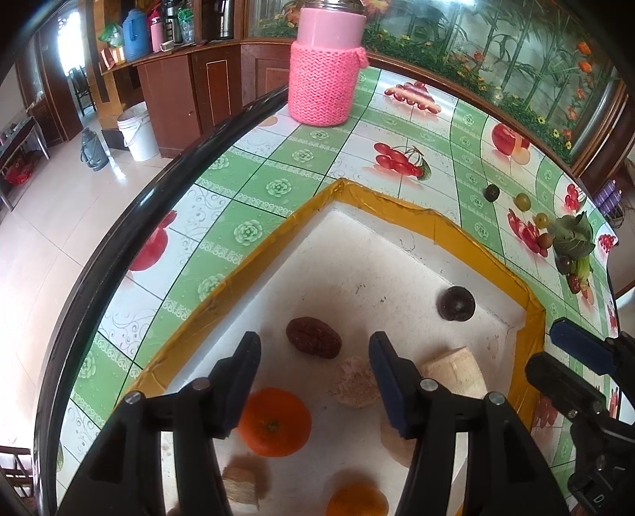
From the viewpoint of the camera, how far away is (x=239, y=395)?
3.08 inches

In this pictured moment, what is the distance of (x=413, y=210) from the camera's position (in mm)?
142

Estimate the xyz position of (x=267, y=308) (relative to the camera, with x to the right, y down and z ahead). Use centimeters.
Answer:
(-2.7, 2.0, 14.0)

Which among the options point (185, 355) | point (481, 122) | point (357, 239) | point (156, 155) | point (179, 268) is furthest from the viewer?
point (156, 155)

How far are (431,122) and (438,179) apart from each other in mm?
155

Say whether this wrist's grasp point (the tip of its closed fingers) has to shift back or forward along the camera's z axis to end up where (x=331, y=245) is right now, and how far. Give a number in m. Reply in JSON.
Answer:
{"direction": "forward", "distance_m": 0.035}

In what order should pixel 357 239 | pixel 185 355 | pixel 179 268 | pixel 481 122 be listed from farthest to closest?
pixel 481 122 → pixel 357 239 → pixel 179 268 → pixel 185 355

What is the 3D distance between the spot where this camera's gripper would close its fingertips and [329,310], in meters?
0.022

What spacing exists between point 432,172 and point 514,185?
192mm

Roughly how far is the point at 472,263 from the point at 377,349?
0.324ft

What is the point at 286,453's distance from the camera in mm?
89

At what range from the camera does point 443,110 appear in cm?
28.8

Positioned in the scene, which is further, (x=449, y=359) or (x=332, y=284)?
(x=332, y=284)

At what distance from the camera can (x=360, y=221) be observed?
0.574 ft

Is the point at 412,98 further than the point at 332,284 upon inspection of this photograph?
Yes

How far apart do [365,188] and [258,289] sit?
9.5cm

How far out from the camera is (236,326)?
132 millimetres

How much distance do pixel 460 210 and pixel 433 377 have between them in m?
0.174

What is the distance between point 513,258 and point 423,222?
0.478ft

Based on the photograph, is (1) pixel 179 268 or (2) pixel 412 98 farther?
(2) pixel 412 98

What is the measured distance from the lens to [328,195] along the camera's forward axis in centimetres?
15.3

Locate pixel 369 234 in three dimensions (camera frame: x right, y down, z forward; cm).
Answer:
(4.1, -2.9, 17.3)

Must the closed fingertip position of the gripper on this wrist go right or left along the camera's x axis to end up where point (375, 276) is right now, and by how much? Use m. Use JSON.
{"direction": "right", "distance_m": 0.042}

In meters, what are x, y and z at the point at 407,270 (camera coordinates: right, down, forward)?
(0.066, -0.002, 0.164)

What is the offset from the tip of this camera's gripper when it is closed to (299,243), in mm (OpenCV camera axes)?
(-9, -54, 30)

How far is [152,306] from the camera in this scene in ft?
0.437

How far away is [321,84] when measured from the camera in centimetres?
19.5
